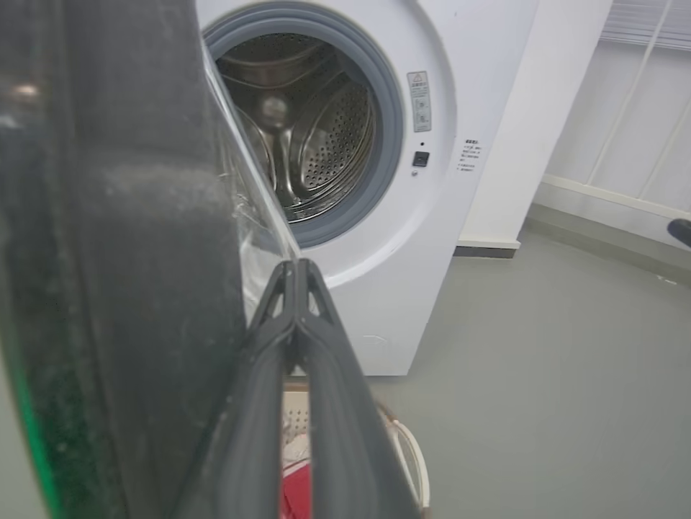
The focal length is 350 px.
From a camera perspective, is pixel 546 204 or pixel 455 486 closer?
pixel 455 486

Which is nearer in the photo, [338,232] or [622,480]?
[338,232]

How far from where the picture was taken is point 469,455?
2.234ft

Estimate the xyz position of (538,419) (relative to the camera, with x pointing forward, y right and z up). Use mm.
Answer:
(786, 402, -334)

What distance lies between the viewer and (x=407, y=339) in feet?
2.366

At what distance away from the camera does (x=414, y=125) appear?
20.56 inches

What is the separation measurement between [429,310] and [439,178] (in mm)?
257

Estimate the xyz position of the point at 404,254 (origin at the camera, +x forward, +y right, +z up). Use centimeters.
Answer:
(61.1, 9.8, 0.8)

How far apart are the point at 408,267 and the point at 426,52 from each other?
32.8 centimetres

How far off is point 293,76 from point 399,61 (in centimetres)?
40.3

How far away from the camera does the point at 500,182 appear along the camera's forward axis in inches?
50.04

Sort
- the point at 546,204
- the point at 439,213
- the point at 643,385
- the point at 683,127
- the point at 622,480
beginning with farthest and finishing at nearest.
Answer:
the point at 546,204, the point at 683,127, the point at 643,385, the point at 622,480, the point at 439,213

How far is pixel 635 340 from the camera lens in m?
1.103

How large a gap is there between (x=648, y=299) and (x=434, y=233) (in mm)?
1200

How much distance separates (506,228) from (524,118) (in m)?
0.393

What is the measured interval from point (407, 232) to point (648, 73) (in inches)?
65.25

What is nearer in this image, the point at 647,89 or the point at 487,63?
the point at 487,63

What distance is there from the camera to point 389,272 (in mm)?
624

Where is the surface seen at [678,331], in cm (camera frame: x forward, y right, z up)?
(118.5, 104.2, -22.7)

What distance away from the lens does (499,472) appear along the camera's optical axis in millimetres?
664

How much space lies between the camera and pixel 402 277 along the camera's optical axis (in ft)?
2.085

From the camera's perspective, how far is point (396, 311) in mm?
676

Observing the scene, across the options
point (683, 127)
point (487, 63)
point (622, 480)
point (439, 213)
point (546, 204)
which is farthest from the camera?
point (546, 204)
